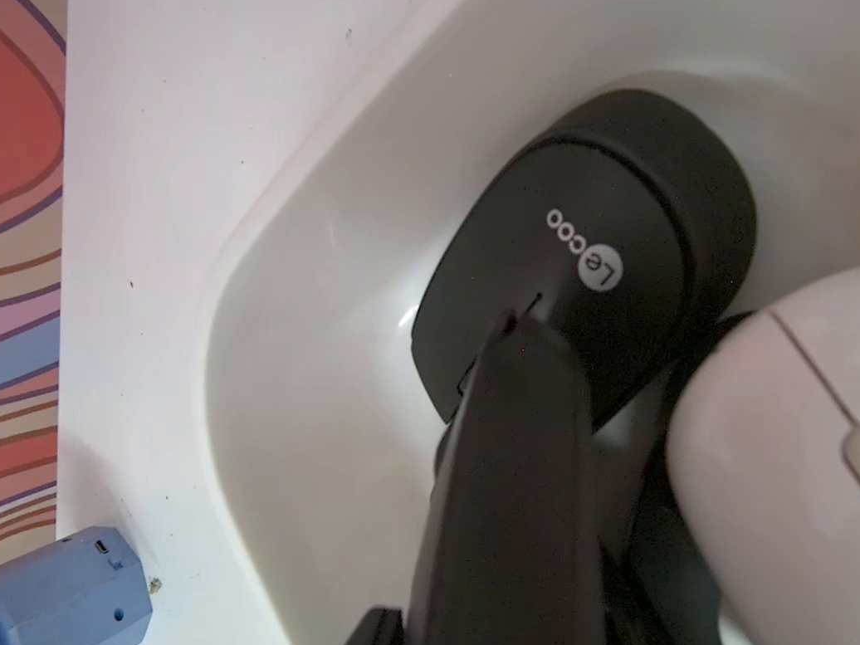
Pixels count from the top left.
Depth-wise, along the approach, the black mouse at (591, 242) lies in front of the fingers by 5 centimeters.
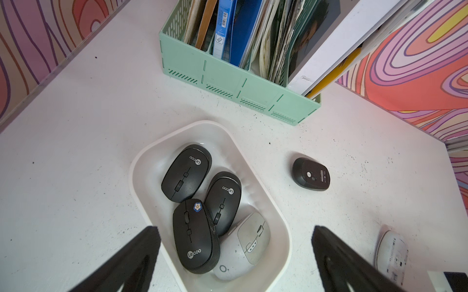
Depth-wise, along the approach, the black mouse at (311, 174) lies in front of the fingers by 21 centimeters.
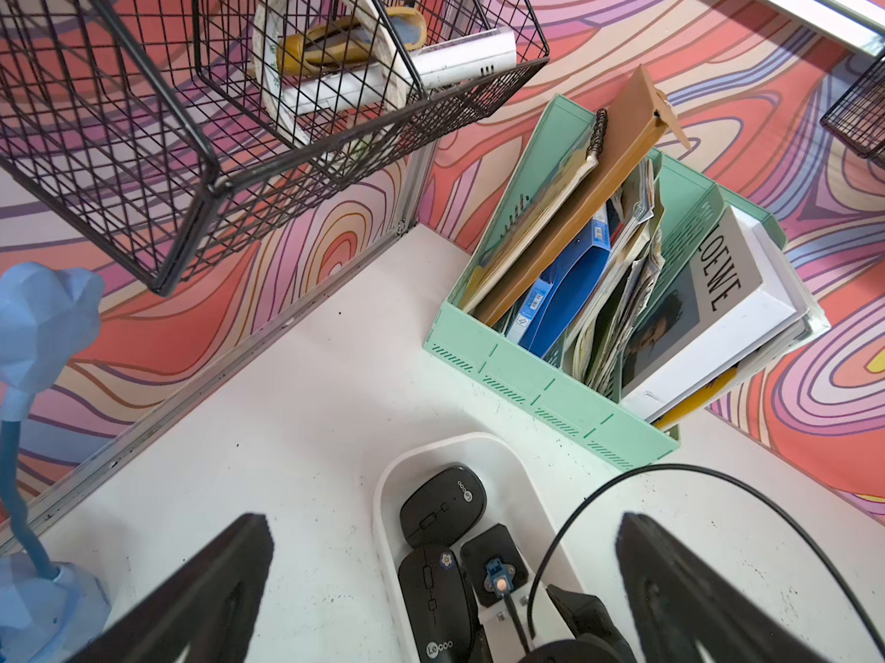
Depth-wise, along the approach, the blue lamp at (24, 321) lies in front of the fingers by 7 centimeters.
